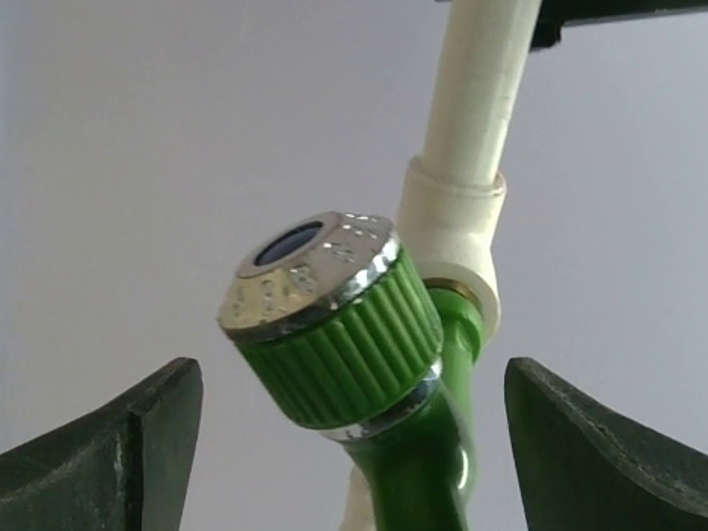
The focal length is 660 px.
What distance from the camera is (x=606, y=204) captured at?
0.631m

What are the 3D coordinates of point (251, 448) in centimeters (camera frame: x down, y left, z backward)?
(19.1, 10.6, -67.4)

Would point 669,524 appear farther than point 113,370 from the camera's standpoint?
No

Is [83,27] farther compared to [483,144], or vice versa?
[83,27]

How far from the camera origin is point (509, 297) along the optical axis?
644 mm

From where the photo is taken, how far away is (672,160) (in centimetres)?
62.4

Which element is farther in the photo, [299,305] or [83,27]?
[83,27]

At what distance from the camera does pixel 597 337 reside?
0.645 metres

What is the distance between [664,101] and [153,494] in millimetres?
634

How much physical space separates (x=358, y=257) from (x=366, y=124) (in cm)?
53.7

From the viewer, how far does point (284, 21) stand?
0.631 meters

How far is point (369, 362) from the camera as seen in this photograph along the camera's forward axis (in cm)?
11.8

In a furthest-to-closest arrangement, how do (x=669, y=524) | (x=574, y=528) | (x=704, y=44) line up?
(x=704, y=44) > (x=574, y=528) > (x=669, y=524)

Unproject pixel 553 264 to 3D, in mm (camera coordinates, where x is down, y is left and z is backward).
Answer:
(0, -195, -639)

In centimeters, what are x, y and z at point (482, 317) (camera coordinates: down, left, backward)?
(1.5, -3.8, -19.2)

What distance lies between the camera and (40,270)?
654mm

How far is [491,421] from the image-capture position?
2.169ft

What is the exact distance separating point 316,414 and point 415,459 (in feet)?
0.071

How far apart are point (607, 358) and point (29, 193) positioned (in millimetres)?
594

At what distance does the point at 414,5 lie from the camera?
63.0 cm

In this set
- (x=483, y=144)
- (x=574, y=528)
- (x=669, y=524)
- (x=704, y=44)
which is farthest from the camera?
(x=704, y=44)

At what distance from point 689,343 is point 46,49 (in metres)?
0.687

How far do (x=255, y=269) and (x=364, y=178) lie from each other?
20.79 inches
